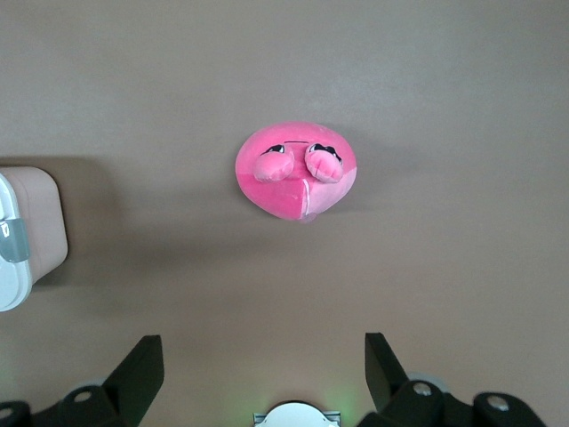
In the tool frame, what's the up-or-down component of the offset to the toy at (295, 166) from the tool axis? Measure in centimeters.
up 8.9 cm
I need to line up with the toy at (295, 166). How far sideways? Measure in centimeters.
right 2.6 cm
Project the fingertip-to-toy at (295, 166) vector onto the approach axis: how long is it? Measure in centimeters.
30.7 cm
